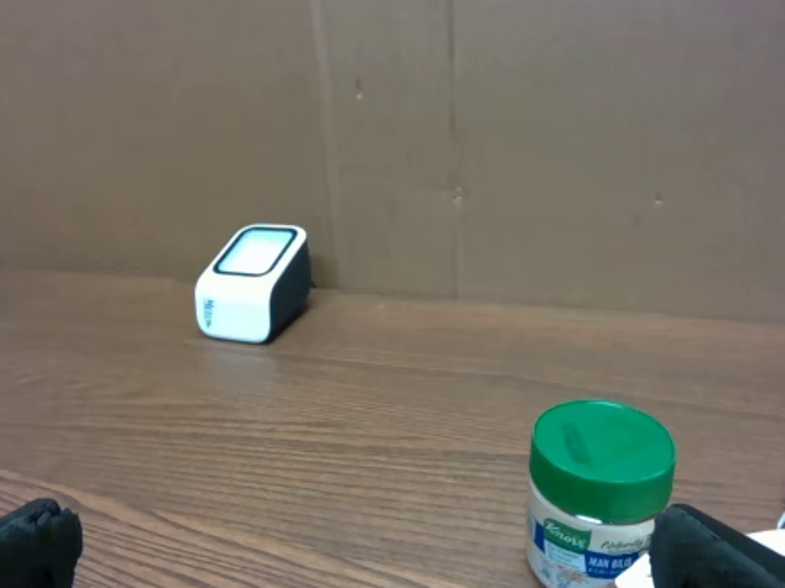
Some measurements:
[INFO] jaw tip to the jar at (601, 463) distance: 19.8 centimeters
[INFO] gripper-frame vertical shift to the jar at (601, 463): 9.7 centimeters down
